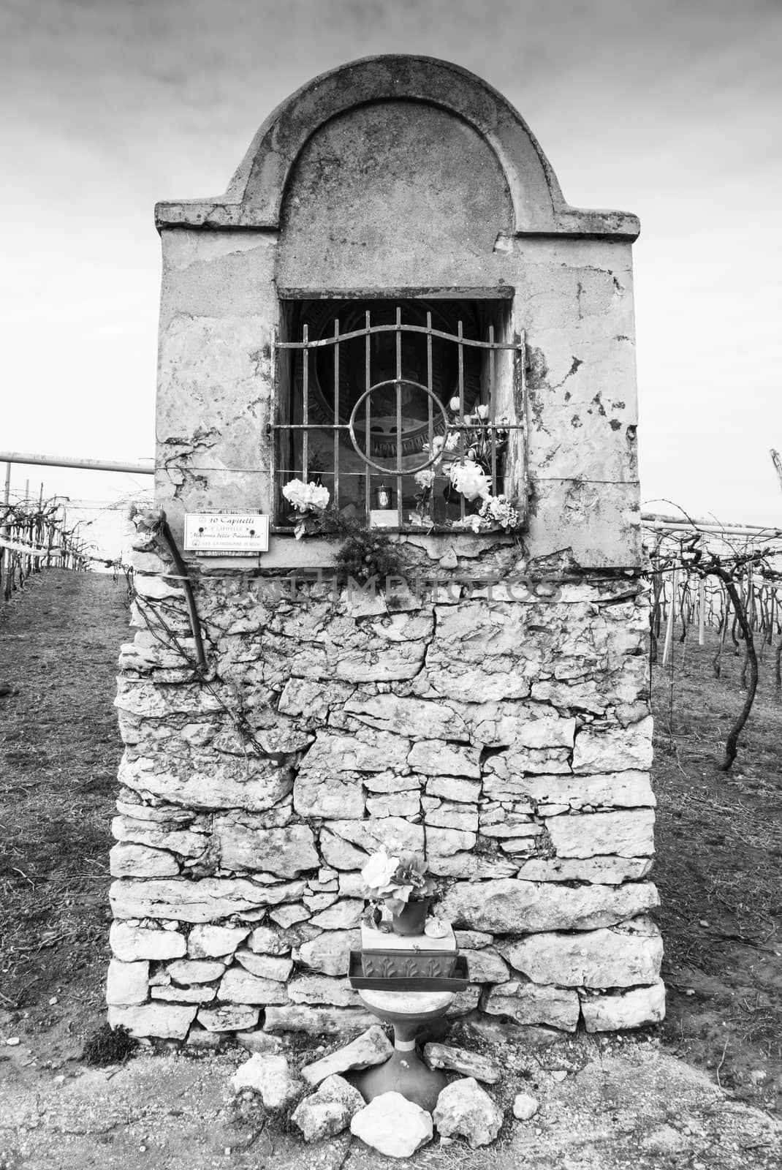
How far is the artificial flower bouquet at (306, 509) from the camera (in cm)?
381.8
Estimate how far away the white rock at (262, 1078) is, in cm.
339.8
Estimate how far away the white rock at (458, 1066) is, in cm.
343.8
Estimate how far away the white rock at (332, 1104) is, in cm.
317.8
